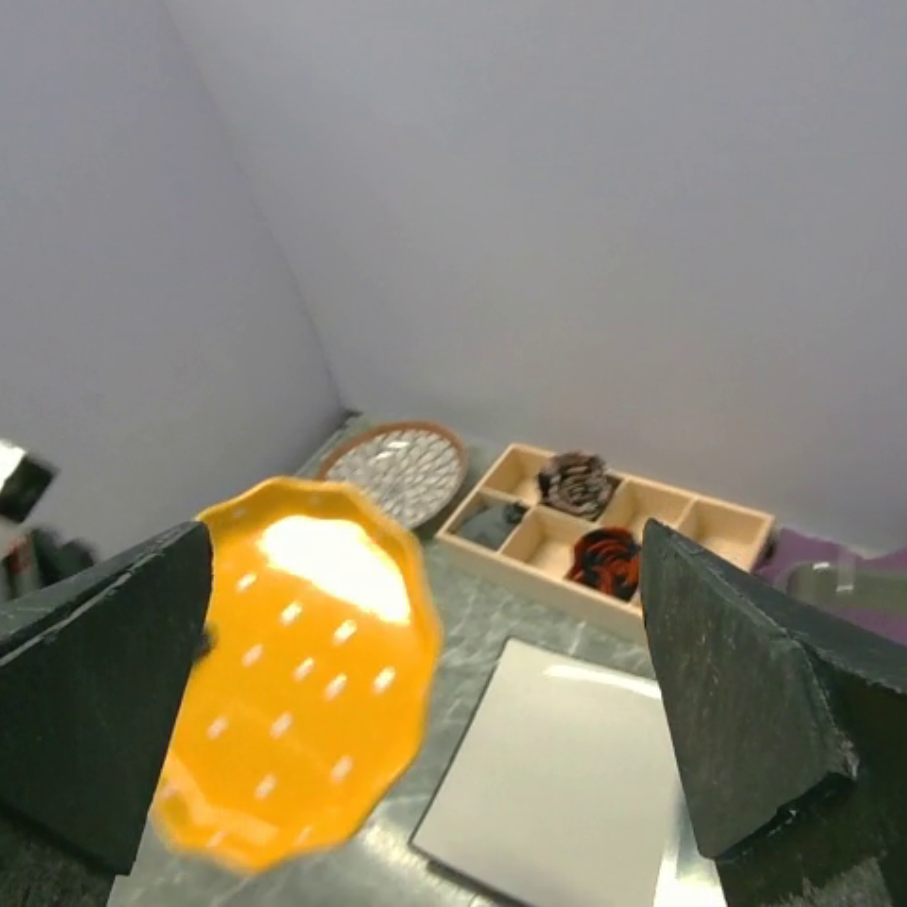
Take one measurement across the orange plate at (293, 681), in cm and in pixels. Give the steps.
Actual span ≈ 18.9 cm
Edges: (274, 863), (337, 483)
Apparent span = √((337 − 274)² + (863 − 483)²) = 385 px
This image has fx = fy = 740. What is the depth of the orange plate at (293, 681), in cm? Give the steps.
Depth = focal length × actual span / apparent span = 740 × 18.9 / 385 = 36.3 cm
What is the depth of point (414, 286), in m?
0.873
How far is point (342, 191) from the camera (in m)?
0.838
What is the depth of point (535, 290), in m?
0.766
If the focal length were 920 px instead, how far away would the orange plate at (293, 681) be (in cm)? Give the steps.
Depth = focal length × actual span / apparent span = 920 × 18.9 / 385 = 45.2 cm
